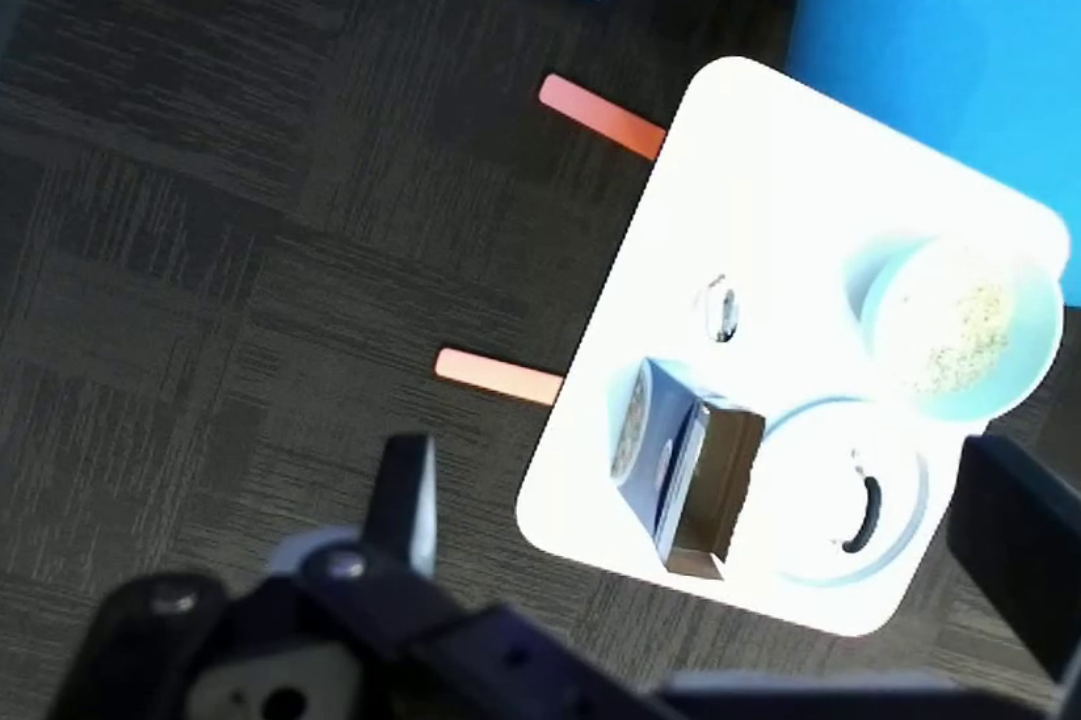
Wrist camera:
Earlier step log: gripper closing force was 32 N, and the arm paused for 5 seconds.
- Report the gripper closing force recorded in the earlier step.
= 32 N
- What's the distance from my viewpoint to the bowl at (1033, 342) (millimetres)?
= 735
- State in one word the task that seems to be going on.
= tidying
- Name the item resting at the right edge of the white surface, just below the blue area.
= a pale blue bowl
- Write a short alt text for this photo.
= Gripper above a small white table with dishes
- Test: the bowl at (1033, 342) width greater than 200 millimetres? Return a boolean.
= false
